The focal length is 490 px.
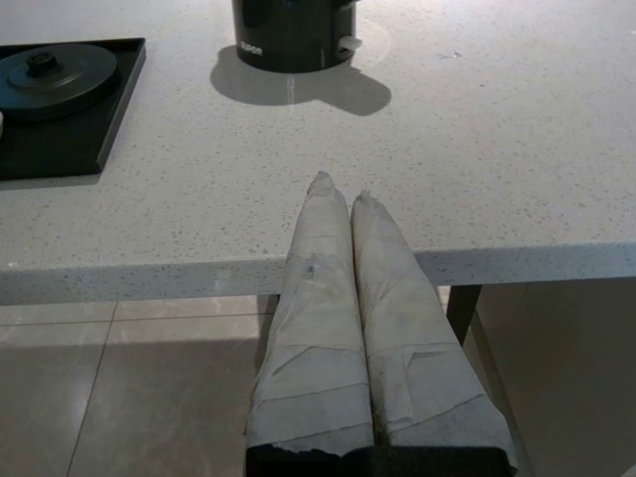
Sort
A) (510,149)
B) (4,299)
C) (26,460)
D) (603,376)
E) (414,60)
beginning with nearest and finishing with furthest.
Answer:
(4,299) → (510,149) → (414,60) → (603,376) → (26,460)

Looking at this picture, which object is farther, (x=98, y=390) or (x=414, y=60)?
(x=98, y=390)

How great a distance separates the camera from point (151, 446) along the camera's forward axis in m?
1.056

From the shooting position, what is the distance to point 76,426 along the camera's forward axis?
108.2 cm

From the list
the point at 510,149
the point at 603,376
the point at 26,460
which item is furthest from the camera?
the point at 26,460

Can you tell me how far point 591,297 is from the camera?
774 millimetres

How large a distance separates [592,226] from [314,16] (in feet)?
1.028

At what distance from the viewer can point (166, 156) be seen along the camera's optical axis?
40.1 centimetres

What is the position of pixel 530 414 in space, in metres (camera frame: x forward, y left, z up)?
(1.003, -0.438, -0.363)

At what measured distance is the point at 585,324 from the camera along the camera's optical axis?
2.585 ft

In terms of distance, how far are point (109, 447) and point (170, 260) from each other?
0.934m

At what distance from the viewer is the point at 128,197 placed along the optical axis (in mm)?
364

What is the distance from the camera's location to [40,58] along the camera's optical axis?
18.79 inches

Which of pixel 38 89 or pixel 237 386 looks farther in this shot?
pixel 237 386

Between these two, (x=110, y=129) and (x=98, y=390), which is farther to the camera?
(x=98, y=390)

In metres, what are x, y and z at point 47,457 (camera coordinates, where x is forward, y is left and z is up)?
(1.035, 0.591, -0.478)

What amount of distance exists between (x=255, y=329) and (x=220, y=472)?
0.365 meters

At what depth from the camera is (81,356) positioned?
120.6cm

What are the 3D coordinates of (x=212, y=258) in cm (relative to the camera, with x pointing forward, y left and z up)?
(31.6, 6.9, -1.3)

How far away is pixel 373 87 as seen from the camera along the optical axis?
48.5 centimetres

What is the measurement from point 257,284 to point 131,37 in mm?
421

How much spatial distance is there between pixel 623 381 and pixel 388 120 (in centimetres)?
55.9

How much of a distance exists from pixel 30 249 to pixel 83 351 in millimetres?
1018
